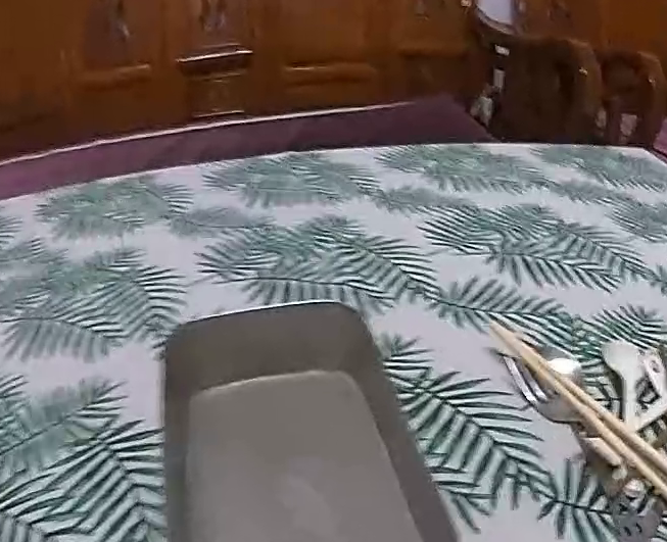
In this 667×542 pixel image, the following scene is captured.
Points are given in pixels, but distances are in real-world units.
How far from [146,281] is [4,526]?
26.7 cm

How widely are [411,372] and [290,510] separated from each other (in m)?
0.141

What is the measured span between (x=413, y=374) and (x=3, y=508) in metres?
0.281

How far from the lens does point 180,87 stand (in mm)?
1357

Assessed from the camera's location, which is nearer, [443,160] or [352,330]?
[352,330]

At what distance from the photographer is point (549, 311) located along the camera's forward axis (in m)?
0.479

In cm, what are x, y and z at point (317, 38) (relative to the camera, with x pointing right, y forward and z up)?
(-4.7, 137.1, 53.5)

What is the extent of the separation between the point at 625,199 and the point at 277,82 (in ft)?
2.961

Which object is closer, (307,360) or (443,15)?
(307,360)

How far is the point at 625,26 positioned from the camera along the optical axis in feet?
4.672

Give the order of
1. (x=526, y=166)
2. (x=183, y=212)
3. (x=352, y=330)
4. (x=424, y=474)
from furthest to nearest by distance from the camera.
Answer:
(x=526, y=166)
(x=183, y=212)
(x=352, y=330)
(x=424, y=474)

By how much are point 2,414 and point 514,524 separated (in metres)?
0.349

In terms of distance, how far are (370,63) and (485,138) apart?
357 millimetres

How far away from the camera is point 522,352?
394 millimetres

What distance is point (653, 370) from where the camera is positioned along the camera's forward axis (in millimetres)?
400

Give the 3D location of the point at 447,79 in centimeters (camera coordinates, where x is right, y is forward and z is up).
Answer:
(25.5, 142.3, 46.1)

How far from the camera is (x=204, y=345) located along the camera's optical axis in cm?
39.0

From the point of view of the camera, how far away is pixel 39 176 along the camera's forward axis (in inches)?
46.26

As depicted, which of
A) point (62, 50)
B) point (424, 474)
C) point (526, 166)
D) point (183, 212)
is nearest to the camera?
point (424, 474)

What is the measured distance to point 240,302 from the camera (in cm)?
50.2

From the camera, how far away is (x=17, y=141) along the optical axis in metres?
1.328

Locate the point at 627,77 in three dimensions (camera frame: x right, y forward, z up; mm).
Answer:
(492, 978, 361)

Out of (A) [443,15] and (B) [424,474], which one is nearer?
(B) [424,474]
